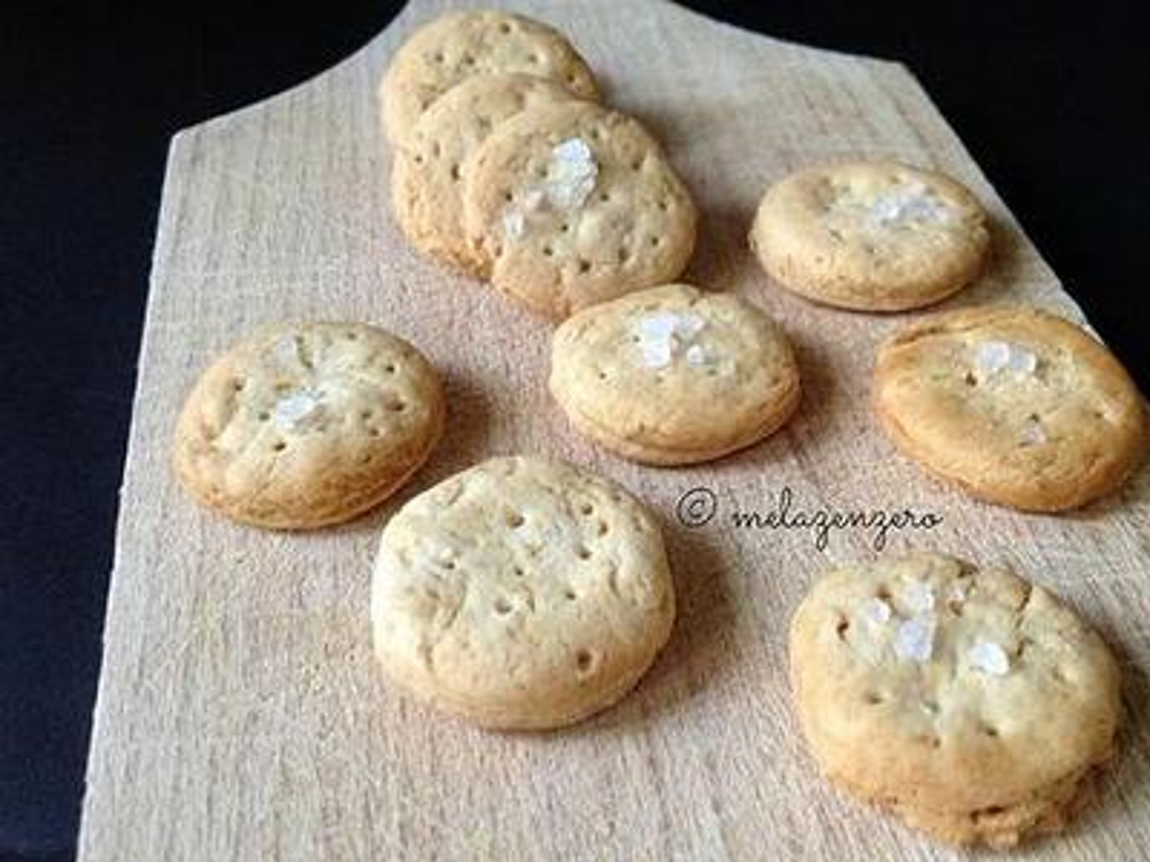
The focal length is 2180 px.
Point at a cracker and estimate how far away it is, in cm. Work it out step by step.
Position in the image: (955, 696)
Edges: (794, 619), (1102, 768)
Size in pixels = √((1102 - 794)² + (768 - 619)²) = 342 px
Real size ≈ 4.8 cm
Depth = focal length · real size / size in pixels = 2180 · 4.8 / 342 = 30.6 cm
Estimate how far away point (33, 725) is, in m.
0.336
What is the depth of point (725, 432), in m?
0.346
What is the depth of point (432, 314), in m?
0.376
